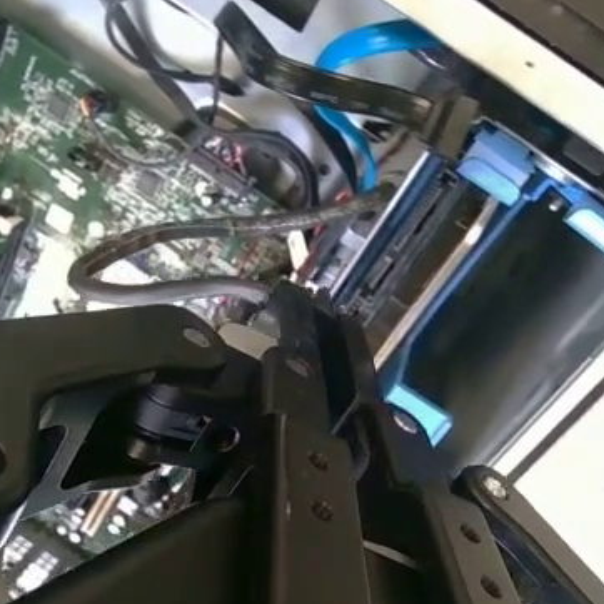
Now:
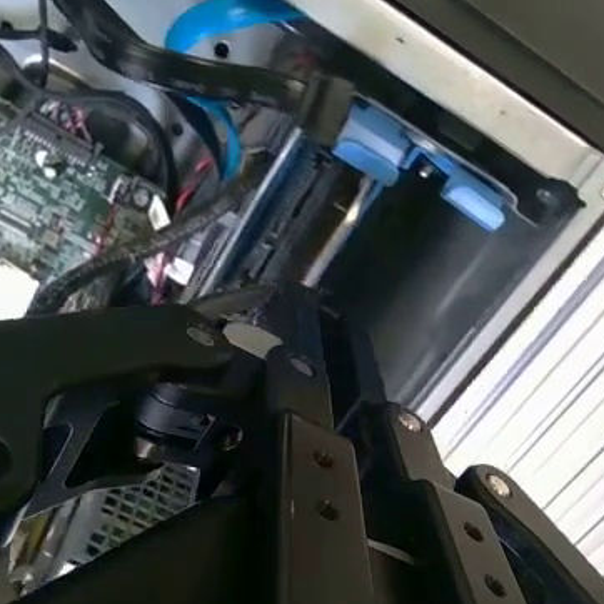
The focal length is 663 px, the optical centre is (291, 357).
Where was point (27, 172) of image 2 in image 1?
[187, 200]
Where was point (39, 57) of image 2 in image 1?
[210, 100]
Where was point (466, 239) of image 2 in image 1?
[596, 278]
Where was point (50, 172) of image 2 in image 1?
[207, 201]
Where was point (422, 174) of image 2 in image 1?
[552, 207]
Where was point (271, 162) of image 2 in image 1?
[400, 182]
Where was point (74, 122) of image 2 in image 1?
[233, 157]
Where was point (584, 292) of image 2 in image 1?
out of view
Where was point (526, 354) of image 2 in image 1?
out of view
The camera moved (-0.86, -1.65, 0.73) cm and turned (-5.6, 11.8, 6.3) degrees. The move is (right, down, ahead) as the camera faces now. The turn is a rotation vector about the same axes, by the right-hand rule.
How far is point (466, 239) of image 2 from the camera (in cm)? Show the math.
In image 1: (596, 278)
Lens distortion: small
Without the rotation = (596, 278) rotated by (5.6, -11.8, -6.3) degrees = (434, 195)
Shift in y = 195 - 239 = -44 px
Pixels from centre = 195 - 357 = -162 px
Depth = (focal length * move down - pixels from centre * move ahead) / shift = (663 * (-1.65) - (-162) * 0.73) / (-44) = (-1093.95 - (-118.26)) / (-44) = -975.69 / (-44) = 22.2 cm
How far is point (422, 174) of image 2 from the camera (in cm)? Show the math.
In image 1: (552, 207)
Lens distortion: small
Without the rotation = (552, 207) rotated by (5.6, -11.8, -6.3) degrees = (389, 127)
Shift in y = 127 - 174 = -47 px
Pixels from centre = 127 - 357 = -230 px
Depth = (focal length * move down - pixels from centre * move ahead) / shift = (663 * (-1.65) - (-230) * 0.73) / (-47) = (-1093.95 - (-167.9)) / (-47) = -926.05 / (-47) = 19.7 cm
